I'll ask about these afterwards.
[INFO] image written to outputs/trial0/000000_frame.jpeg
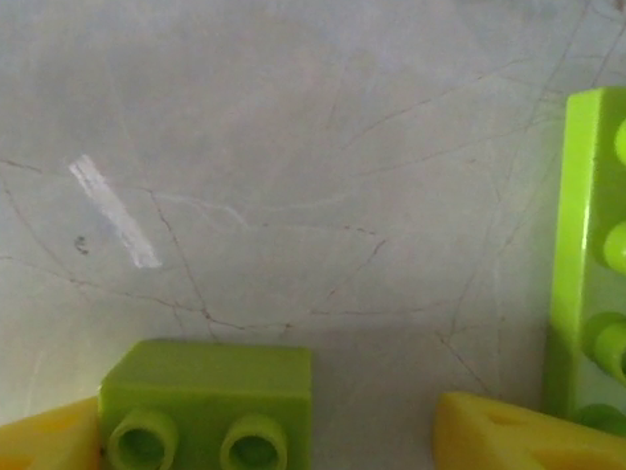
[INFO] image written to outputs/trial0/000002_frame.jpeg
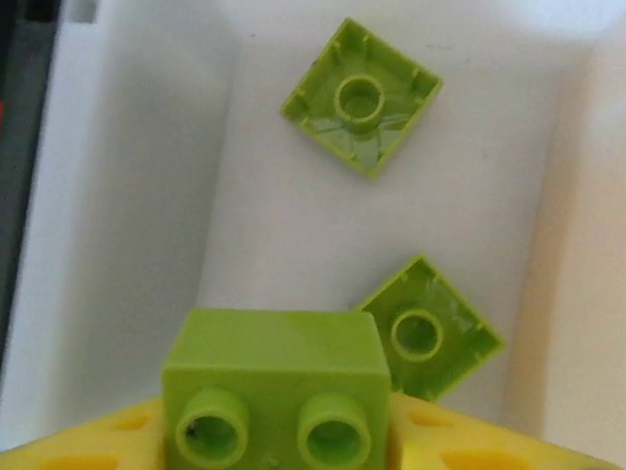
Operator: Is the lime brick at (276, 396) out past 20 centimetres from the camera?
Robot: No
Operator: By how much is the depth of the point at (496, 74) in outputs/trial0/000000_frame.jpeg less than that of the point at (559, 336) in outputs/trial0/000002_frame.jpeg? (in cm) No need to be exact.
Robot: 4 centimetres
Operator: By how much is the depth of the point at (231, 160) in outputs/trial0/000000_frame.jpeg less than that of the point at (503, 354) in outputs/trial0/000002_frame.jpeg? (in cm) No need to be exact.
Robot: 7 centimetres
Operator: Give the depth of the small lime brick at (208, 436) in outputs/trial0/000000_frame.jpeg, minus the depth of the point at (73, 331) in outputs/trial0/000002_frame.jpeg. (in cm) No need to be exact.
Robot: -2 centimetres
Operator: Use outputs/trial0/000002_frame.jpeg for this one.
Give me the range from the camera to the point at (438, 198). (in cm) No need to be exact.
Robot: Around 16 centimetres
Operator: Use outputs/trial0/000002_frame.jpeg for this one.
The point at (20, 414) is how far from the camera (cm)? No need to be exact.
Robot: Around 9 centimetres
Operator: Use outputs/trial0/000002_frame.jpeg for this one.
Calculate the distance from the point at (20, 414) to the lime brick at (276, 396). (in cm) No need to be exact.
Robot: Around 6 centimetres
